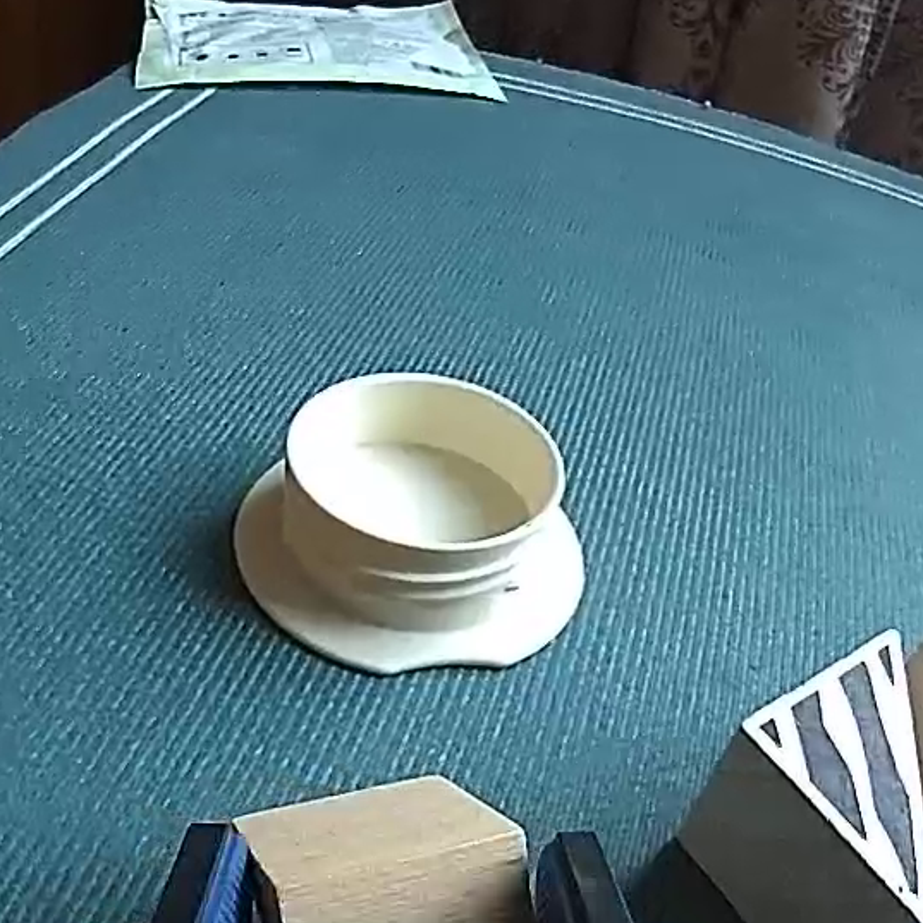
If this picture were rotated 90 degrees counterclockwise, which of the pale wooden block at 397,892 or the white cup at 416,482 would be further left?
the white cup

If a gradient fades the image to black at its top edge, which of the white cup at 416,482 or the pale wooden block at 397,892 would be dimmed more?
the white cup

